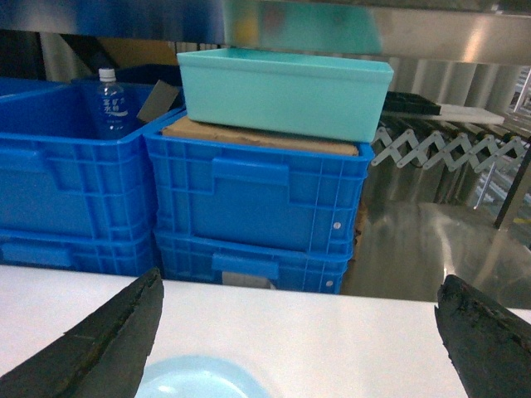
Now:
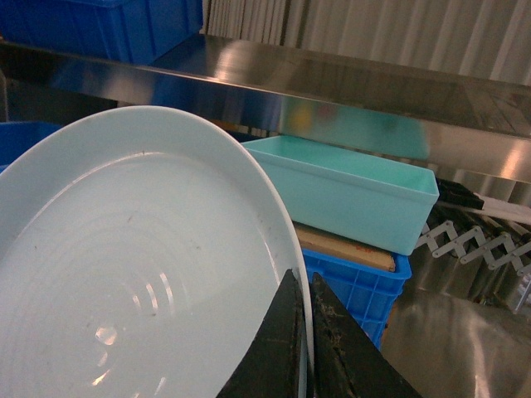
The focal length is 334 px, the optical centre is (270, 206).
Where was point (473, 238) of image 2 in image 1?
[433, 143]
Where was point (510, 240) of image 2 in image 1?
[467, 139]
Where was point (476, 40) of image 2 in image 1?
out of view
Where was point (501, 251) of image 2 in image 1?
[459, 153]
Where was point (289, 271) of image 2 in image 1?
on the gripper
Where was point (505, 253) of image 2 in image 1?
[463, 153]
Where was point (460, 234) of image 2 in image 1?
[420, 141]
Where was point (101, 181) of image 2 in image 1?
out of view
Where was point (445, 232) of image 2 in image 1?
[406, 141]
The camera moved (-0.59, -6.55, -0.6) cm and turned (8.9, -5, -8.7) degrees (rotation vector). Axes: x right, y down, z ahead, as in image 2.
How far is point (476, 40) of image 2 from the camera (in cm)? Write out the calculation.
In image 1: out of view, so can't triangulate
Estimated depth: about 177.6 cm
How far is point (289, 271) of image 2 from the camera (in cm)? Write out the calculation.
In image 1: it moves with the camera, so can't triangulate
Estimated depth: about 9.2 cm
